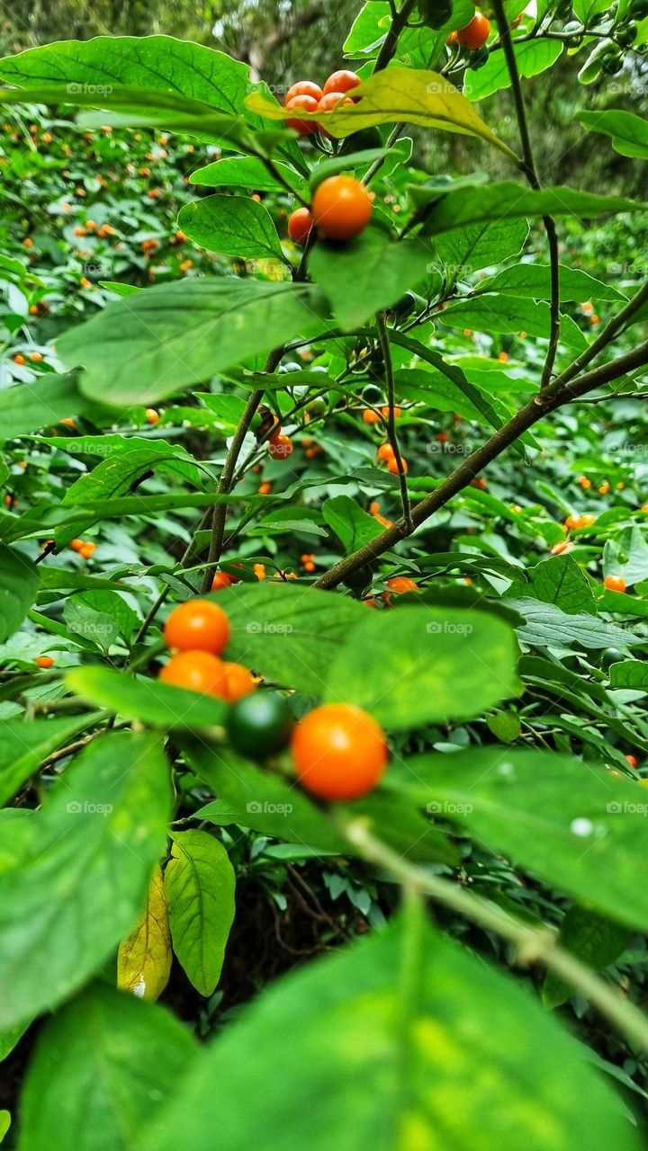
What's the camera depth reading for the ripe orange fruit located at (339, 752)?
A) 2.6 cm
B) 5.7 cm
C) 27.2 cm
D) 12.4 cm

D) 12.4 cm

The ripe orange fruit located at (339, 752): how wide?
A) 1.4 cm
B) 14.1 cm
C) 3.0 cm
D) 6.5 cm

A) 1.4 cm

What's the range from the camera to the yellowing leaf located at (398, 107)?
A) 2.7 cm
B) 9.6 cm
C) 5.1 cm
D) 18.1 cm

D) 18.1 cm

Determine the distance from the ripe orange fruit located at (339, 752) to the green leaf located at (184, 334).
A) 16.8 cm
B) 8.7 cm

B) 8.7 cm

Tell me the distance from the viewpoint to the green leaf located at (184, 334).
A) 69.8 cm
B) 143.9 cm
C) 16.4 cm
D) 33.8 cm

C) 16.4 cm

